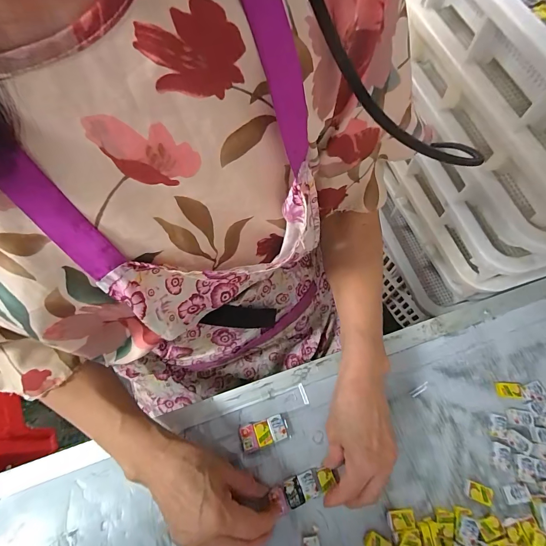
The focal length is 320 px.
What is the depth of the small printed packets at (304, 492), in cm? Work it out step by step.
Opposite edges: (275, 502), (337, 470)
True size: about 7.5 cm
Size in the image = sqrt((337 - 275)^2 + (502 - 470)^2) = 70 px
Depth = focal length * true size / size in the image = 320 * 7.5 / 70 = 34.3 cm
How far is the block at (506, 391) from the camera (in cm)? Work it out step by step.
Opposite edges: (495, 389), (522, 391)
True size: about 3.4 cm
Size in the image = sqrt((522 - 495)^2 + (391 - 389)^2) = 27 px
Depth = focal length * true size / size in the image = 320 * 3.4 / 27 = 40.3 cm
